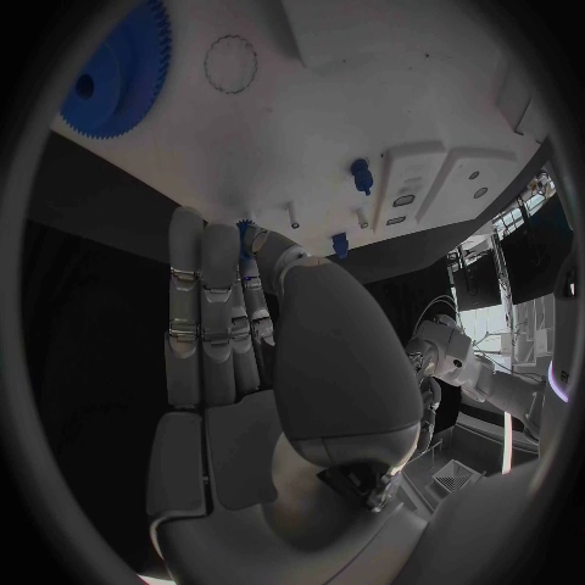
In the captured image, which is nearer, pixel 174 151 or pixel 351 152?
pixel 174 151

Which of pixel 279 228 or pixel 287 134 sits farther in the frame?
pixel 279 228

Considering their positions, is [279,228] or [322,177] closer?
[322,177]

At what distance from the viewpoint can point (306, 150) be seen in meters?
0.091

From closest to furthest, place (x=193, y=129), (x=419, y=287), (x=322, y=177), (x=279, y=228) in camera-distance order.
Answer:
(x=193, y=129) → (x=322, y=177) → (x=279, y=228) → (x=419, y=287)

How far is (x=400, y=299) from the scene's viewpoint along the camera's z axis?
1.077 metres

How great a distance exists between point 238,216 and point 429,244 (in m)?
0.384

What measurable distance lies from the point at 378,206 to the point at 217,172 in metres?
0.151

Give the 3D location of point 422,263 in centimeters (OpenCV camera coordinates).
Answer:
(44.3, -7.4, 43.4)

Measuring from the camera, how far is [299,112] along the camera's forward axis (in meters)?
0.067

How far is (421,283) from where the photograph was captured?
1044mm

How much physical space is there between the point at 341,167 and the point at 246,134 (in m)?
0.071

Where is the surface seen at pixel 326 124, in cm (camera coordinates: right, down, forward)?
(2.2, -7.8, 7.5)

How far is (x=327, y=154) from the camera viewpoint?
94 mm

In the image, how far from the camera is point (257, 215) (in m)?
0.144

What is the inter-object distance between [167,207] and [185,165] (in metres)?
0.047

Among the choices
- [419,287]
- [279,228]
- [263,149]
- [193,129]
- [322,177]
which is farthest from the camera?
[419,287]

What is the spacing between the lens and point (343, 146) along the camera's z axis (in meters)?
0.089

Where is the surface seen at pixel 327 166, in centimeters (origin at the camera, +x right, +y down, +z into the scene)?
(2.8, -7.3, 10.4)

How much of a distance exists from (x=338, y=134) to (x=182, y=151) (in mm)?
95

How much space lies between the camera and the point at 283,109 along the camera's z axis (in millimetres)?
64

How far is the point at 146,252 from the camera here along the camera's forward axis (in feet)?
0.518

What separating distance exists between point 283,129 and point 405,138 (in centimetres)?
8.5
